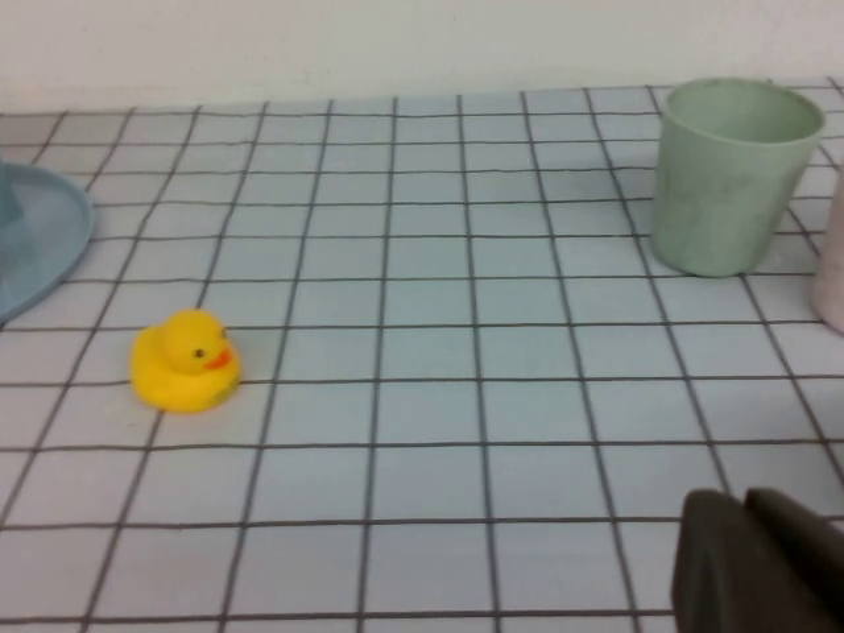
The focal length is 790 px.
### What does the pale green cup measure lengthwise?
My estimate is 99 millimetres.

